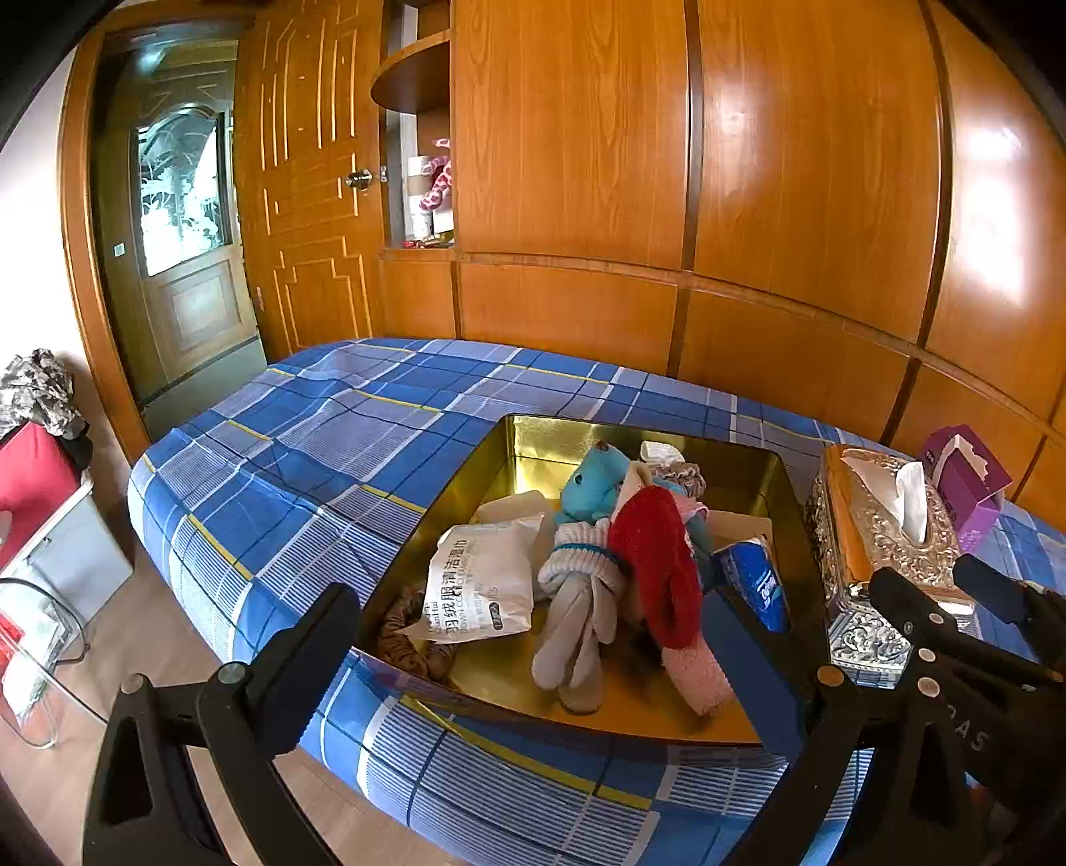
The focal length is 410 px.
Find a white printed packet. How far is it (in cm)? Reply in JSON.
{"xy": [479, 587], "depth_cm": 22.7}
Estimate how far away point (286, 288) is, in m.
1.37
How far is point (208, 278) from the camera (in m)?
2.26
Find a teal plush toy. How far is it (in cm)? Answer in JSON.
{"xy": [590, 494], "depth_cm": 29.5}
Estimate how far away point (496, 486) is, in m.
0.39
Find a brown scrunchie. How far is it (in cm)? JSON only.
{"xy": [398, 651], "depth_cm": 22.4}
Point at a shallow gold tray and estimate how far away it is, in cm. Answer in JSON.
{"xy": [527, 452], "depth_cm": 41.9}
